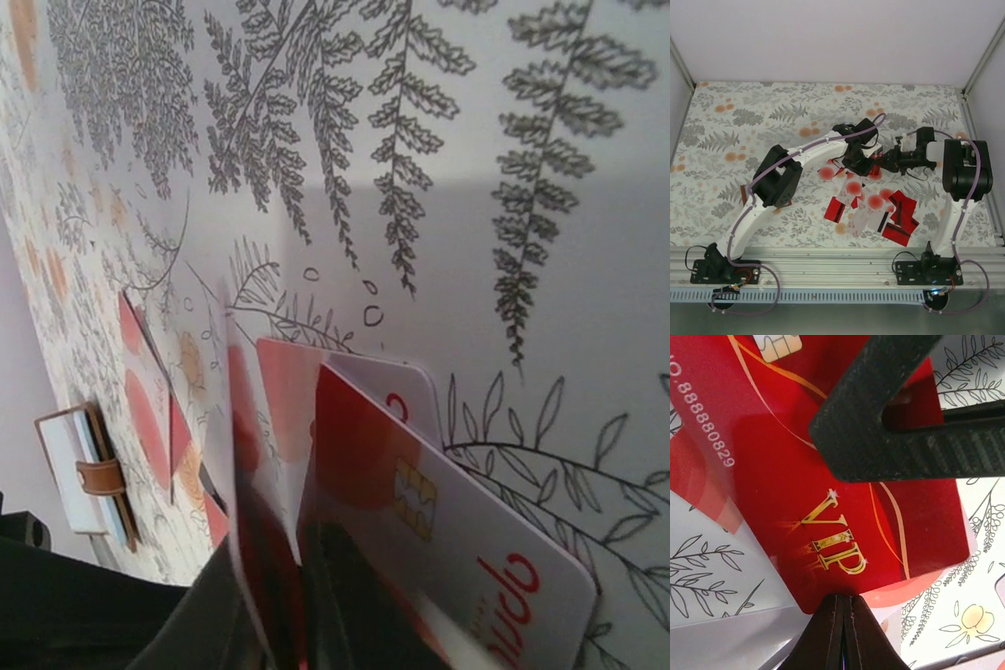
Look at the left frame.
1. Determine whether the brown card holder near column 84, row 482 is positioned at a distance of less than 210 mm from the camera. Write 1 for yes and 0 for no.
0
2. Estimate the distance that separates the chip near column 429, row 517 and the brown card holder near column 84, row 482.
About 344 mm apart.
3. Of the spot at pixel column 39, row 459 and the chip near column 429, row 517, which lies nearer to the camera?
The closer one is the chip near column 429, row 517.
